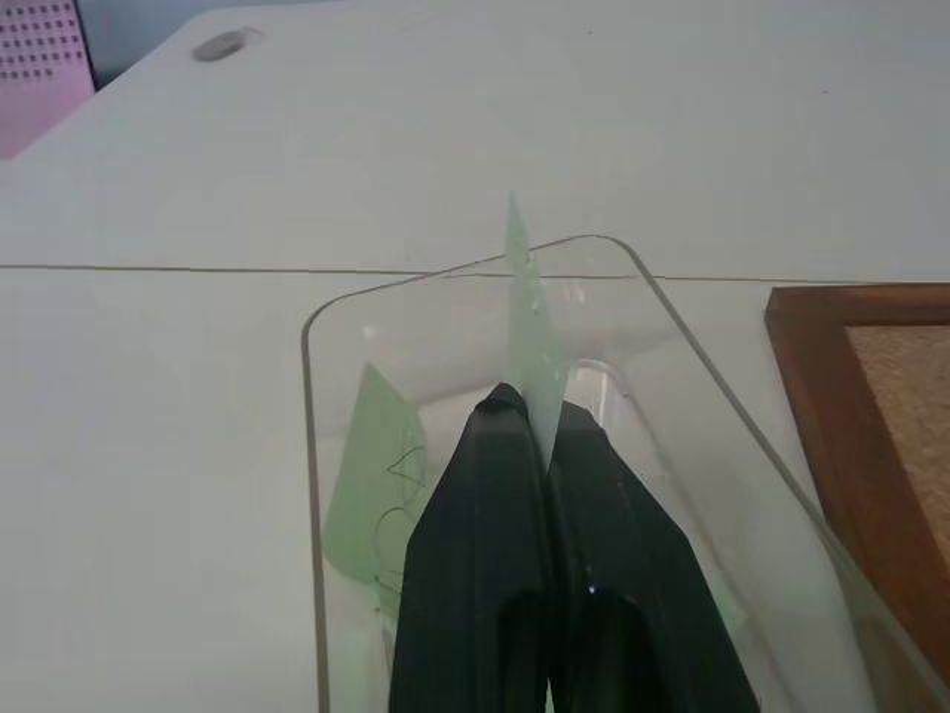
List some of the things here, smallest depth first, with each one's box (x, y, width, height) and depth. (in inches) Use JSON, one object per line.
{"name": "brown wooden framed corkboard", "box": [766, 285, 184, 397], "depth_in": 7.5}
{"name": "gray oval object", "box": [191, 31, 55, 31], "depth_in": 21.3}

